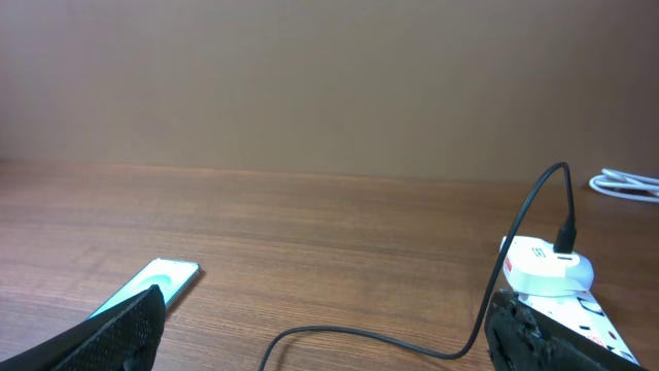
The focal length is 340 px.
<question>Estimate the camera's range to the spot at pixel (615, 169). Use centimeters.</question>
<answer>56.2 centimeters</answer>
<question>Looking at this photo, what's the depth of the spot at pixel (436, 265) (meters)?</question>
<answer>0.402 meters</answer>
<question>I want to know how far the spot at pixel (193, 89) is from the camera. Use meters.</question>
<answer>0.642 meters</answer>
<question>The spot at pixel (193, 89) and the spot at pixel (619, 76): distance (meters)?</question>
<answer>0.718 meters</answer>
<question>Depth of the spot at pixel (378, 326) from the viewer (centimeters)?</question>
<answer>32.2 centimeters</answer>
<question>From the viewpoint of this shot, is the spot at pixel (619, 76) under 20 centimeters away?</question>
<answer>no</answer>
